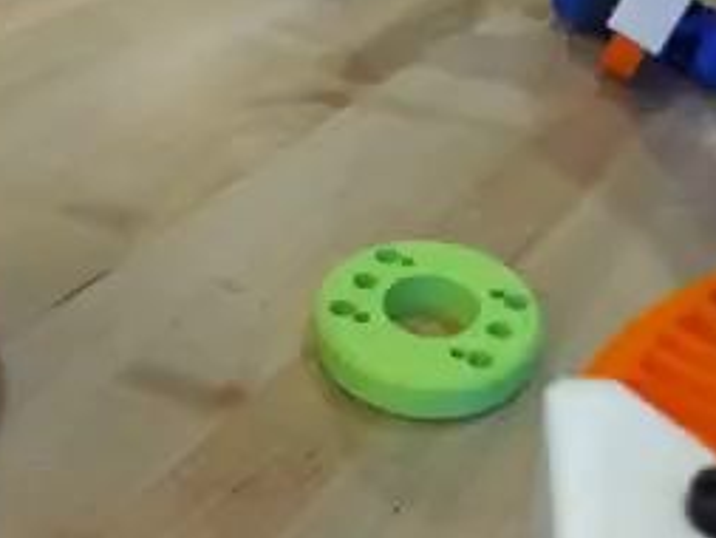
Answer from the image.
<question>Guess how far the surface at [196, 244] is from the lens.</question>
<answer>About 45.5 centimetres from the camera.</answer>
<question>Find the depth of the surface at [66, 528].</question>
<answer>Depth: 33.9 centimetres.</answer>
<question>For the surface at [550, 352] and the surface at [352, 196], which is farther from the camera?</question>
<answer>The surface at [352, 196] is the more distant one.</answer>
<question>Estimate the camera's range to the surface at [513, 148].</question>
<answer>53.2 centimetres from the camera.</answer>
